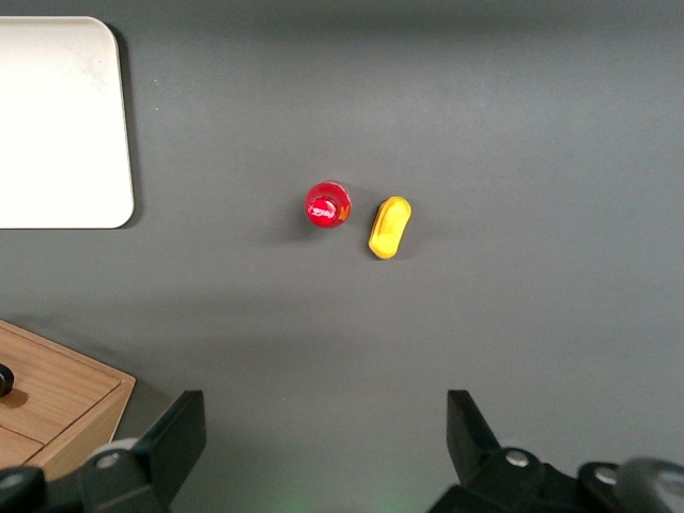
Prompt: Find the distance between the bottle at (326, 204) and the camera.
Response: Roughly 38.4 cm from the viewpoint.

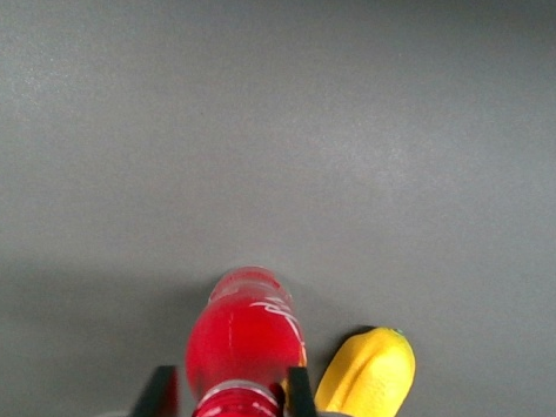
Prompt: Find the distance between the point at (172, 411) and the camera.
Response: Roughly 13.9 cm from the viewpoint.

